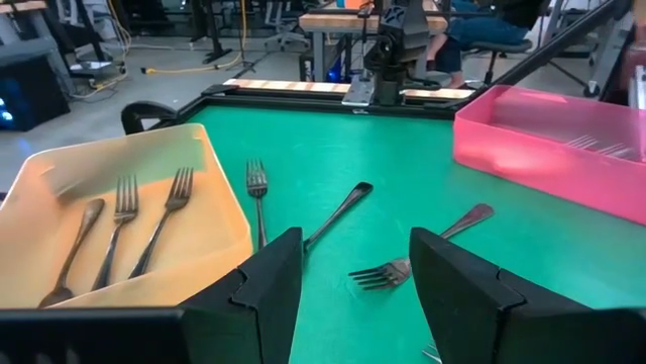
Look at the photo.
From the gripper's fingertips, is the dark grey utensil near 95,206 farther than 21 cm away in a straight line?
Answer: yes
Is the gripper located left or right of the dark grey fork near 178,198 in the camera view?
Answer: right
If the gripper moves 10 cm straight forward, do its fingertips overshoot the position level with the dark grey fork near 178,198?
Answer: no
